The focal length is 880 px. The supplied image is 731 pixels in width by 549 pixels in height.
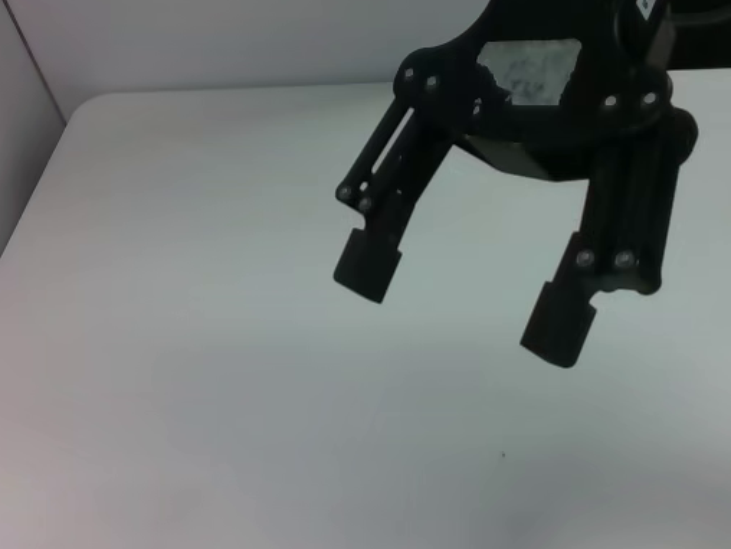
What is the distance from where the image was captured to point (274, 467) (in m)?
0.571

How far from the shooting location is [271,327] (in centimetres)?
64.6

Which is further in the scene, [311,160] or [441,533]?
[311,160]

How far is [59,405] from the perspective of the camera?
624 millimetres

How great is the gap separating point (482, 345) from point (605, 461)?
0.116 m

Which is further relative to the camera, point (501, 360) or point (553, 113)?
point (501, 360)

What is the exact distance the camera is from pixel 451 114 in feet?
0.983

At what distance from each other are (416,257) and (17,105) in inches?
16.80

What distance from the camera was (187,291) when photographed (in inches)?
26.75

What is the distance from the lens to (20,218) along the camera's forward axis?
766 millimetres

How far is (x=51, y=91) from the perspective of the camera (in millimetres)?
913

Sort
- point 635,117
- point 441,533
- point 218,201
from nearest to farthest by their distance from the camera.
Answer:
point 635,117, point 441,533, point 218,201

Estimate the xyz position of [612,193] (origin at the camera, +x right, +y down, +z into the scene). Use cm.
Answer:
(7.6, -2.5, 27.0)

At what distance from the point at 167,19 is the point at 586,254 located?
65.6 cm

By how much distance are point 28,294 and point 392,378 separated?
303 millimetres

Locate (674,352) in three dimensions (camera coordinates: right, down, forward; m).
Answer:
(0.207, 0.052, 0.590)

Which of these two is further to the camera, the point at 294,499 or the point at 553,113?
the point at 294,499

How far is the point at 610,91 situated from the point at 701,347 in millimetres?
366

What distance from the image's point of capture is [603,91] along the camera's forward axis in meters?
0.274

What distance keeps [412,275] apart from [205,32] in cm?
34.2

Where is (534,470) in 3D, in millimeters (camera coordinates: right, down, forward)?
(105, 122, 546)

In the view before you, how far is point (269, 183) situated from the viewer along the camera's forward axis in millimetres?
750

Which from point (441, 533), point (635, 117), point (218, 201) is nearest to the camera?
point (635, 117)
